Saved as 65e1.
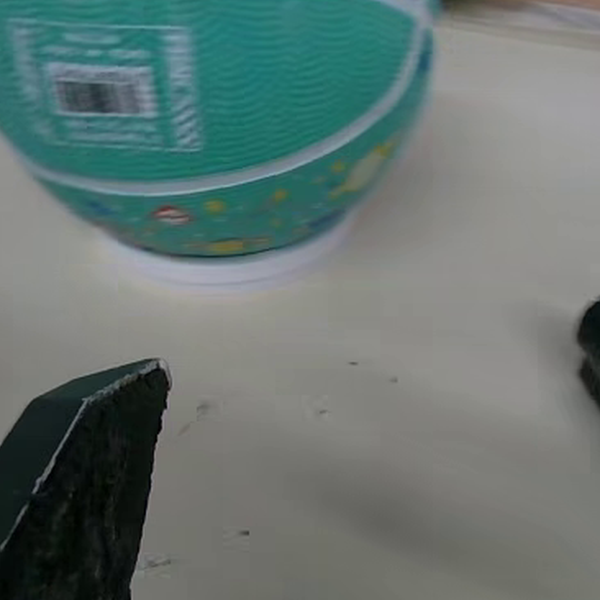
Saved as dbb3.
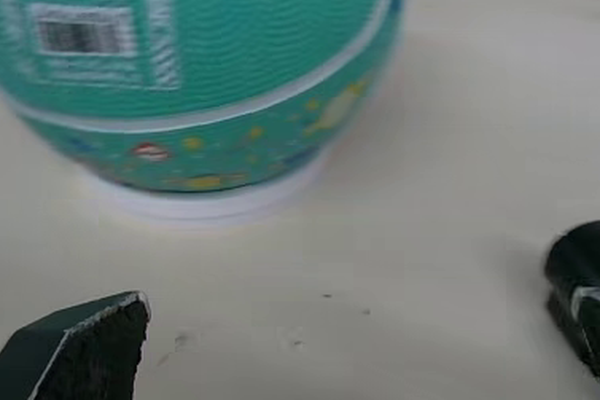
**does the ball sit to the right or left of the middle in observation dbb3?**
left

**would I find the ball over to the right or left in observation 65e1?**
left

